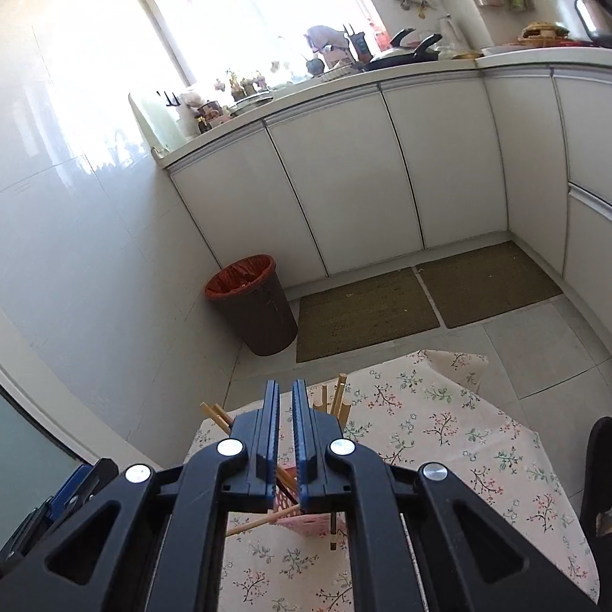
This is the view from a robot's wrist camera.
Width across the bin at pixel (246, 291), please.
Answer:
Around 21.6 centimetres across.
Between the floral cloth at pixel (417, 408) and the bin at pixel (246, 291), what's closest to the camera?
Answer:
The floral cloth.
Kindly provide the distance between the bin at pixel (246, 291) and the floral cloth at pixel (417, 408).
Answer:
Looks like 61.8 centimetres.
